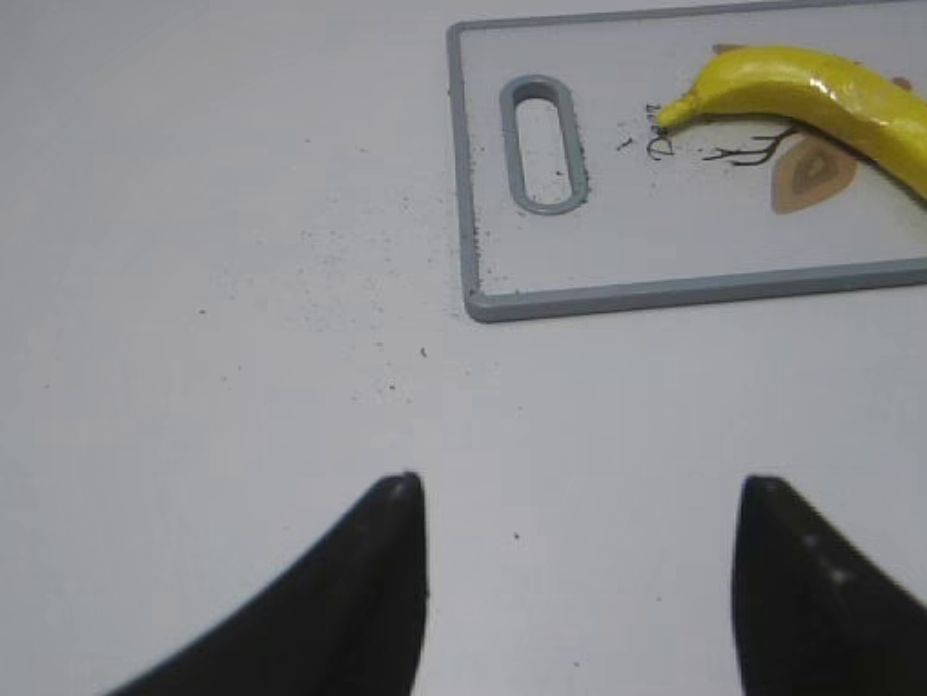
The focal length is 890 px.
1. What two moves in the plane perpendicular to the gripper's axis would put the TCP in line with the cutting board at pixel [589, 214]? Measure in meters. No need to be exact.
Move the gripper 0.01 meters right and 0.04 meters down.
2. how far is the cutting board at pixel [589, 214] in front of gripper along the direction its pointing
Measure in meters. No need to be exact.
Looks like 0.34 meters.
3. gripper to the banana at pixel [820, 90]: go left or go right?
It's right for the banana at pixel [820, 90].
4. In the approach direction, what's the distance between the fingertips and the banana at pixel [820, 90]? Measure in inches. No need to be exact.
Close to 15 inches.
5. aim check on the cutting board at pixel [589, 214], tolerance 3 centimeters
no
